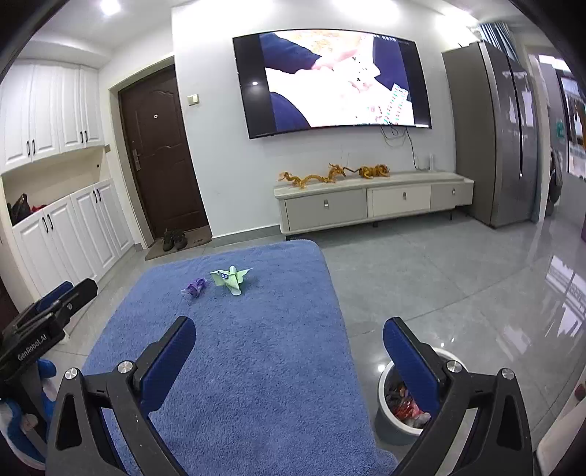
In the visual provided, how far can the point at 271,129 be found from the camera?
141.4 cm

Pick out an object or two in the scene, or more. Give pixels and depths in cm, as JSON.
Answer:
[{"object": "bin", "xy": [394, 421], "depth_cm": 33.5}]

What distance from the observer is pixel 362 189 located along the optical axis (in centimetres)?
147.6

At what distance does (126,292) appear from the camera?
4.797ft

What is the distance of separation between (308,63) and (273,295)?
1641 millimetres

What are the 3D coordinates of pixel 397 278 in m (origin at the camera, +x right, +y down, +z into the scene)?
(0.599, 0.134, 1.148)

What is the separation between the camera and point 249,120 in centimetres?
136.5

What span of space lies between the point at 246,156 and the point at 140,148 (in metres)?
1.44

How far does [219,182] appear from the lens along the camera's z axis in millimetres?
1642

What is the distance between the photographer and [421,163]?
167.4 centimetres

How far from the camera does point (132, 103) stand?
1.62 meters

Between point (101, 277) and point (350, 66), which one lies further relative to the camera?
point (101, 277)

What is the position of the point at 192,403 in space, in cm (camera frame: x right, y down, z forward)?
(-14.4, 22.3, 26.0)

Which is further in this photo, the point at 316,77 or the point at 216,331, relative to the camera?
the point at 316,77

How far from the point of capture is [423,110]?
136.8cm

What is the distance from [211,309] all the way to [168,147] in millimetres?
2257

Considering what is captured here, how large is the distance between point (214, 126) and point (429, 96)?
1.90m
